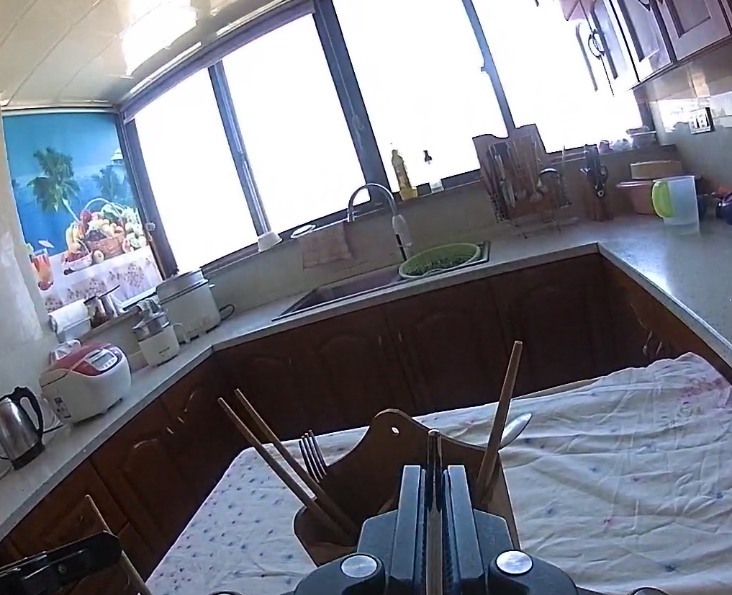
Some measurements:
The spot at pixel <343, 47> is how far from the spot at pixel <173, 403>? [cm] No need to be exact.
I'd say 174 cm.

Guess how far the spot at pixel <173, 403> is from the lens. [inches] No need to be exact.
I'd say 55 in.

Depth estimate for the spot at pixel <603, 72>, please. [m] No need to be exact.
Approximately 1.33 m.

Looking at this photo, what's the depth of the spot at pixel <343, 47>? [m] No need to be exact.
The camera is 1.93 m from the spot at pixel <343, 47>.

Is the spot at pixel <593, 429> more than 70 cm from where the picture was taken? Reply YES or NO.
NO.

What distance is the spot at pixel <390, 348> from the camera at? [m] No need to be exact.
Approximately 1.46 m.

